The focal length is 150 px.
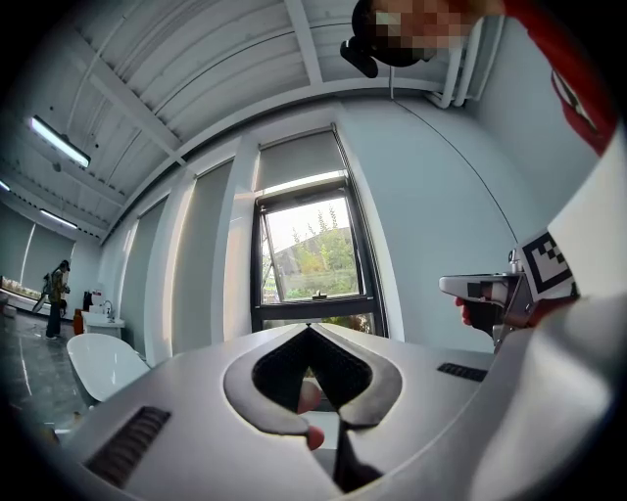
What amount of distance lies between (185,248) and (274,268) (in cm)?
90.5

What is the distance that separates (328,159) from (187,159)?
5.735ft

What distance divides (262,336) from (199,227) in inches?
59.77

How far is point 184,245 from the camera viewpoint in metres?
1.176

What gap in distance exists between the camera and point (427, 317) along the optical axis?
1.395 ft

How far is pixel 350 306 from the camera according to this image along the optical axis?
75.4 centimetres

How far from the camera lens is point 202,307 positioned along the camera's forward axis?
93.2 centimetres

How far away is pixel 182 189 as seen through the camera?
1.278m

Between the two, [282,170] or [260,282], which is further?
[282,170]

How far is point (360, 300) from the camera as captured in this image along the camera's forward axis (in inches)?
29.48

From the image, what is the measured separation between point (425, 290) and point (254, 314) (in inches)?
35.16

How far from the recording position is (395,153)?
68.0 centimetres

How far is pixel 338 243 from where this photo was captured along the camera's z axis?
1.116 m

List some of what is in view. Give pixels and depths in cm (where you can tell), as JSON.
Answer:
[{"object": "grey blind", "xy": [298, 162], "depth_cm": 109.9}, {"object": "window", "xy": [314, 258]}]

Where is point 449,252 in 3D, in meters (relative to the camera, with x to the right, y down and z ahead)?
(0.559, 0.009, 0.471)

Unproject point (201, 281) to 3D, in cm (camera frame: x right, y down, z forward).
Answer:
(-86.3, 24.1, 100.1)

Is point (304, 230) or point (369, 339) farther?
point (304, 230)

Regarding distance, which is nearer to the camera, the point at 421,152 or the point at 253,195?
the point at 421,152
